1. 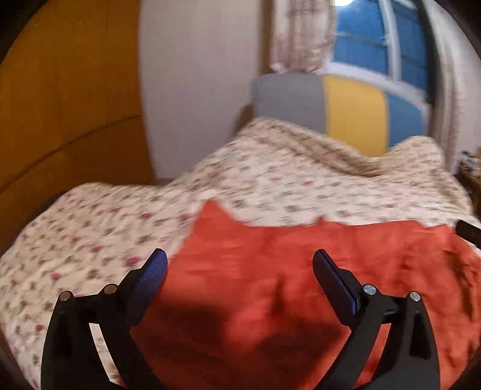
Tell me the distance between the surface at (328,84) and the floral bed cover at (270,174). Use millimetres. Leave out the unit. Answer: 663
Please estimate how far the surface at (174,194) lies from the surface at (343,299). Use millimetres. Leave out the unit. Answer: 382
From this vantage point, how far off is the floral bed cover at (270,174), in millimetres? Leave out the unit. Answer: 579
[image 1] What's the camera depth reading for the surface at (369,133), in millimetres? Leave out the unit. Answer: 767
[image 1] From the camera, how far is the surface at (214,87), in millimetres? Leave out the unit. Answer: 1114
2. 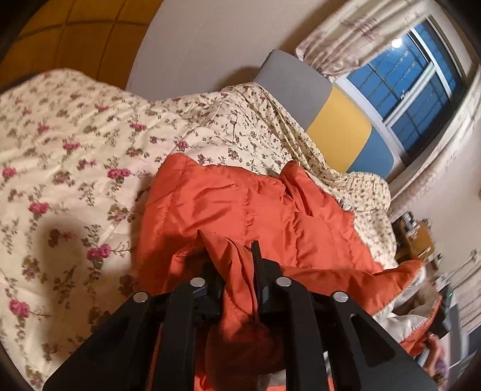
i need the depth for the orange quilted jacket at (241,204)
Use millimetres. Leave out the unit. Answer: 187
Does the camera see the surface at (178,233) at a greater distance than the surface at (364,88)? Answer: No.
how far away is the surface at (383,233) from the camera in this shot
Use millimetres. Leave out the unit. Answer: 914
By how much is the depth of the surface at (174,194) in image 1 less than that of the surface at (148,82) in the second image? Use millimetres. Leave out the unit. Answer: 724
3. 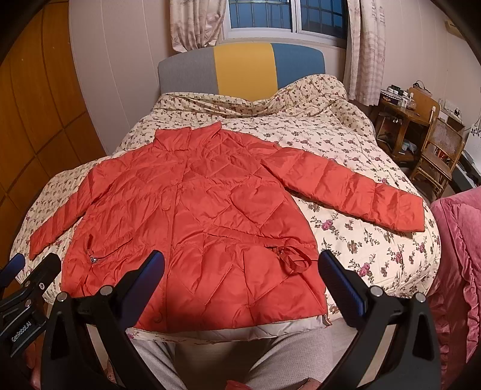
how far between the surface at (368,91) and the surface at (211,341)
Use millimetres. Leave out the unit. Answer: 1748
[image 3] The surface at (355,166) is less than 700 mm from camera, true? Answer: Yes.
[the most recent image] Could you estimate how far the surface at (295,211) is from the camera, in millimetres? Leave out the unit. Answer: 278
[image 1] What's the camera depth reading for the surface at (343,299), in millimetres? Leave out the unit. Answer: 69
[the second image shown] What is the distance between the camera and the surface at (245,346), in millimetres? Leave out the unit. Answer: 67
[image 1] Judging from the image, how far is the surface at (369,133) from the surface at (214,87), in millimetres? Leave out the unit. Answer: 1029
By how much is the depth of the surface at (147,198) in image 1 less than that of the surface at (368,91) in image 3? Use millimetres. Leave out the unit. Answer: 652
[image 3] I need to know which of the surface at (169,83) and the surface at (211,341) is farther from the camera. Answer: surface at (169,83)
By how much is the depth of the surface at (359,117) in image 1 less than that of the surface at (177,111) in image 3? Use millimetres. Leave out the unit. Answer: 273
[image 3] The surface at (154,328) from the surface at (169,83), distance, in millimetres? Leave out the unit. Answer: 1259
